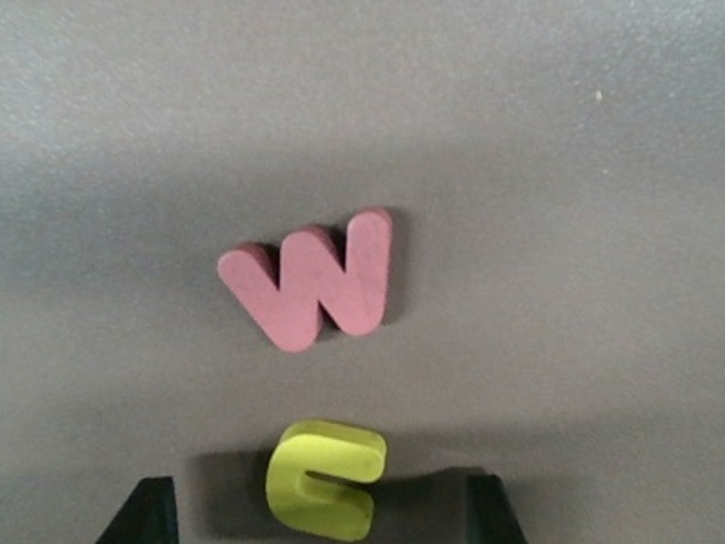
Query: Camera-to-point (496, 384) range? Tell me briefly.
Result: Around 15.2 centimeters.
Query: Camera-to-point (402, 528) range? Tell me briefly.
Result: Around 16.2 centimeters.
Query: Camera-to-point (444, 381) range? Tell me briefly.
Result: Around 15.3 centimeters.
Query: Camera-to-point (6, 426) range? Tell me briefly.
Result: Around 16.6 centimeters.
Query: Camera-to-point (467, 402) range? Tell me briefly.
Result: Around 15.4 centimeters.
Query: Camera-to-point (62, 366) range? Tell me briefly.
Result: Around 16.1 centimeters.
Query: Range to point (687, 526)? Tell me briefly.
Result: Estimated at 15.5 centimeters.
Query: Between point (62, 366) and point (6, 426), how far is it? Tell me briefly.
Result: About 2.2 centimeters, straight-line.
